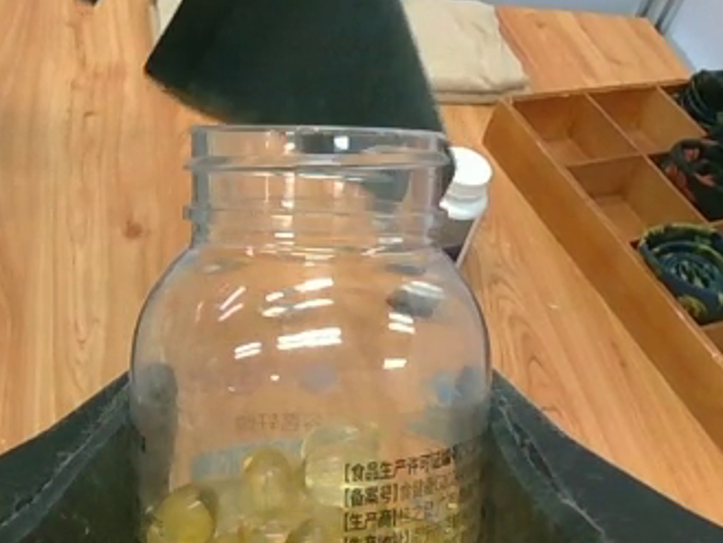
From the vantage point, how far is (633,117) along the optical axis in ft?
2.557

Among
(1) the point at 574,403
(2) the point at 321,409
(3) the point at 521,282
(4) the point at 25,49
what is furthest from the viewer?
(4) the point at 25,49

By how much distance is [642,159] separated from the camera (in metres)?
0.699

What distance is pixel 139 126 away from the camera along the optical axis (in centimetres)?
66.1

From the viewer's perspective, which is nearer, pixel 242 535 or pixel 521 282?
pixel 242 535

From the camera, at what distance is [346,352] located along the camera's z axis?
99mm

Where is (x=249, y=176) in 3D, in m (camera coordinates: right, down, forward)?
(-0.013, -0.011, 0.101)

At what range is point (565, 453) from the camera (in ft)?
0.334

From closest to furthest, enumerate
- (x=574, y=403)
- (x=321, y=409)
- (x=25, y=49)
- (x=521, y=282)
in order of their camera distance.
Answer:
(x=321, y=409)
(x=574, y=403)
(x=521, y=282)
(x=25, y=49)

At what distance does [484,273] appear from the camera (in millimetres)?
630

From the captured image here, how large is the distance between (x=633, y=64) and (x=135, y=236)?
57.8 cm

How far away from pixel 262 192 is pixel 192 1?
10.6 cm

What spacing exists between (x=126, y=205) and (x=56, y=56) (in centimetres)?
18.6

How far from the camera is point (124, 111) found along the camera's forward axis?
0.669m

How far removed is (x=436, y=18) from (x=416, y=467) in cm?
76.3

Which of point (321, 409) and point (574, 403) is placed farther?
point (574, 403)

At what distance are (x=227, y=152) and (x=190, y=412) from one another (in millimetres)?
31

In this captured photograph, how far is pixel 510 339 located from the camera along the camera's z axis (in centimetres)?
59.2

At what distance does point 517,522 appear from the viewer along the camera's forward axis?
0.317ft

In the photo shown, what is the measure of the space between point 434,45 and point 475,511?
71.8 cm

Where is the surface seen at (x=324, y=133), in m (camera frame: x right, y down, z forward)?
(-0.004, -0.016, 0.101)

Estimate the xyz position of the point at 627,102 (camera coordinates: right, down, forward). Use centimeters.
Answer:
(23.9, -15.2, 77.0)

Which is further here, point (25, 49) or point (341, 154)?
point (25, 49)
